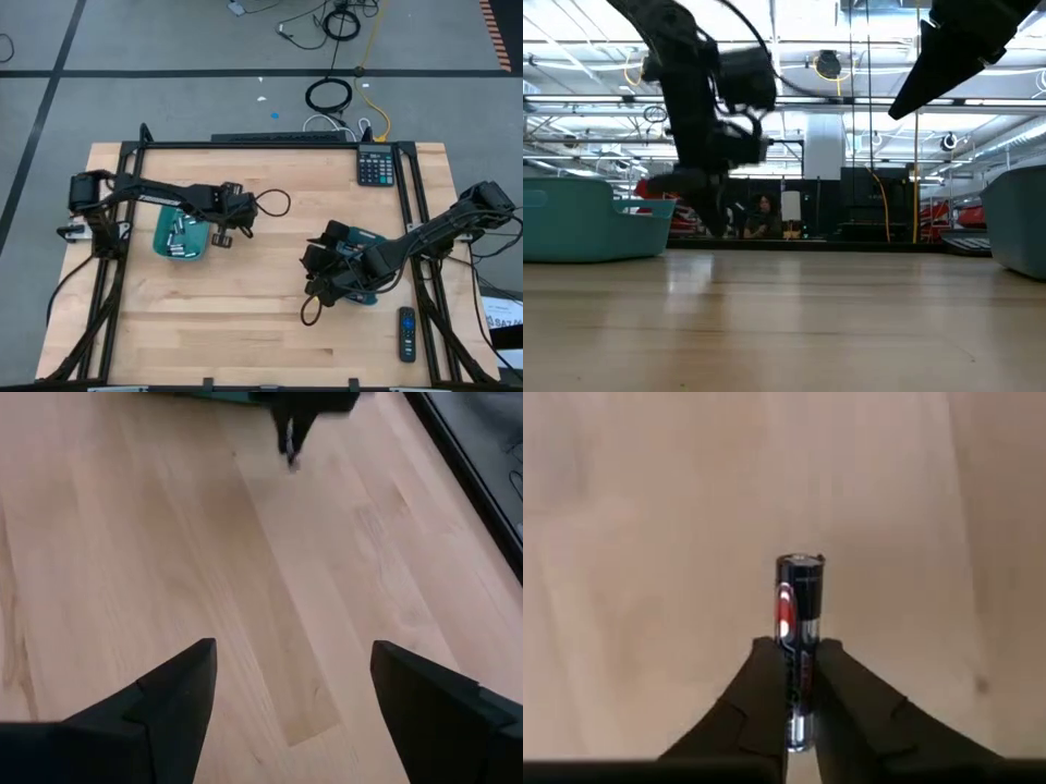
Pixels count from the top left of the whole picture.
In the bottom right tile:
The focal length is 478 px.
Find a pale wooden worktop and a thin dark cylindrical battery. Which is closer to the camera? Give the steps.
Pale wooden worktop: at (556, 529), depth ~ 15.1 cm
Thin dark cylindrical battery: at (800, 639), depth ~ 9.8 cm
Compare the depths: 9.8 < 15.1
Closer: thin dark cylindrical battery
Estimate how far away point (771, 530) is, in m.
0.128
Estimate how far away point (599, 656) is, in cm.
15.6
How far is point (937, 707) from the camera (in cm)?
12.5
